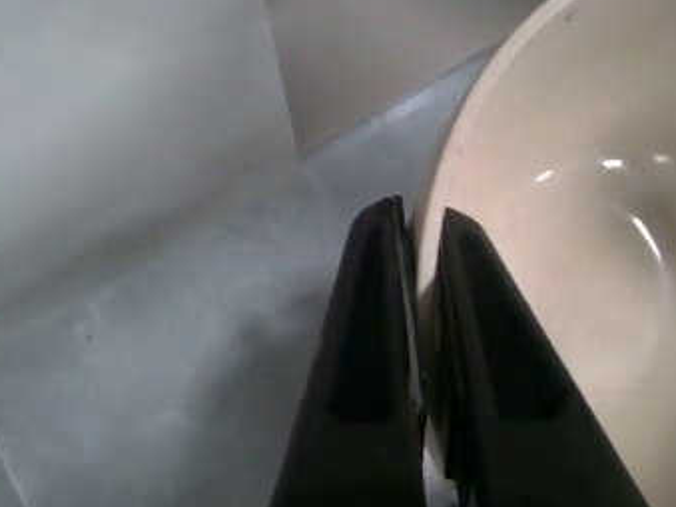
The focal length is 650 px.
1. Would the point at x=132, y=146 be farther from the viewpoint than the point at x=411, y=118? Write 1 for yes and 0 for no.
0
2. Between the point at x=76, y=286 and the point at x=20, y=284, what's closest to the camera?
point at x=20, y=284
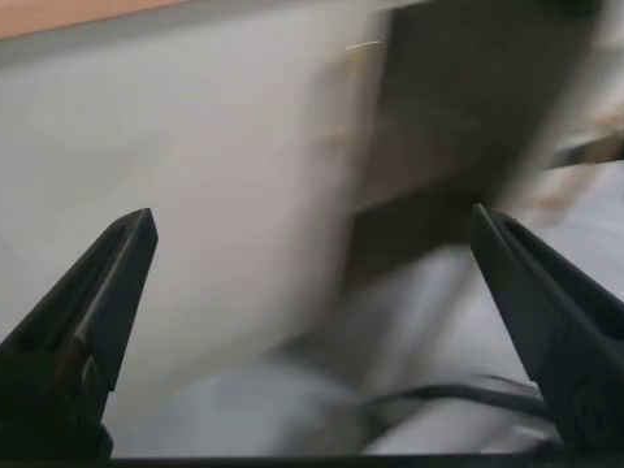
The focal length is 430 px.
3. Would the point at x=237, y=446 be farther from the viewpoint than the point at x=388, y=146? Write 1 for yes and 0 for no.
1
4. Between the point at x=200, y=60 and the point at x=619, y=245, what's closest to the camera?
point at x=200, y=60
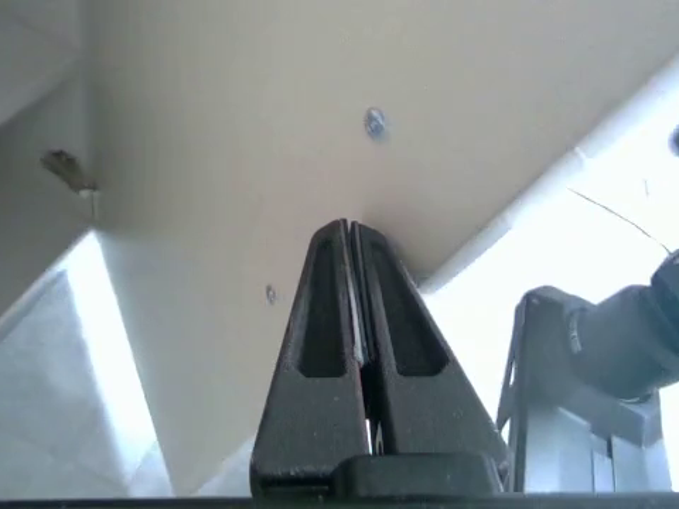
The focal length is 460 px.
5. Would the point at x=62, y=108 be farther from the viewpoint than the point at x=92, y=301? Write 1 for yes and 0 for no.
0
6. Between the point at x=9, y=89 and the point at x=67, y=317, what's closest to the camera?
point at x=9, y=89
